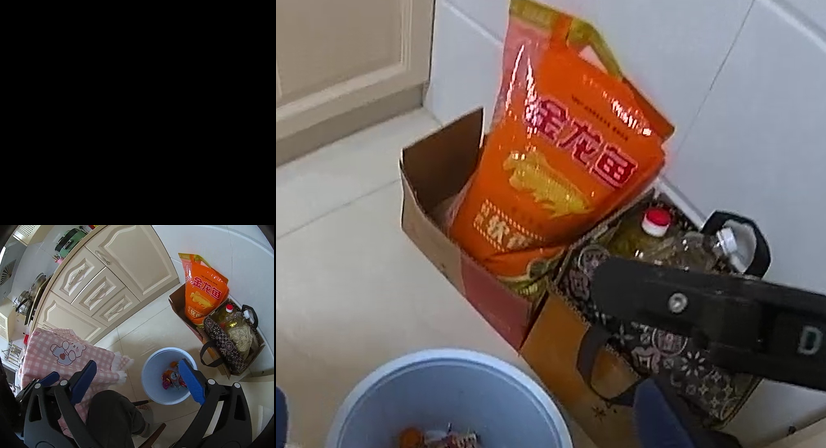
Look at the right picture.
**Question:** What's the range from the camera to the spot at pixel (512, 119)?
**Answer:** about 690mm

**Question:** How far apart, point to point, are the cardboard box near (440, 242) and the pale blue bin near (537, 445)?
**Answer:** about 342mm

**Question:** distance from camera to the spot at pixel (449, 405)?
**Answer:** about 598mm

**Question:** Is it the pale blue bin near (537, 445) or the cardboard box near (440, 242) that's farther from the camera?
**Answer:** the cardboard box

**Question:** the spot at pixel (522, 259) or the spot at pixel (355, 396) nearer to camera
**Answer:** the spot at pixel (355, 396)

**Question:** For this image, is the orange bag near (561, 170) less than 300mm away from the camera? True or false?
**Answer:** false

